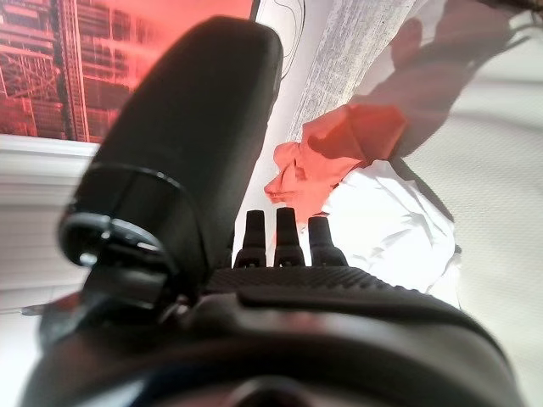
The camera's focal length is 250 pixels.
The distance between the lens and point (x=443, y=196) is 28.2 centimetres.
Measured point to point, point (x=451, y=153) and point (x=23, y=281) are 199.9 centimetres apart.
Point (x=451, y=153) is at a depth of 28.8 centimetres.
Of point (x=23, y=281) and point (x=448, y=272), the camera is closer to point (x=448, y=272).
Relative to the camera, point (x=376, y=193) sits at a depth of 28.8 centimetres.
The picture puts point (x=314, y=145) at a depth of 36.1 centimetres.
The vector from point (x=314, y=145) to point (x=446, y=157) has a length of 15.1 centimetres.
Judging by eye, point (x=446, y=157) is 29.1 centimetres from the camera.
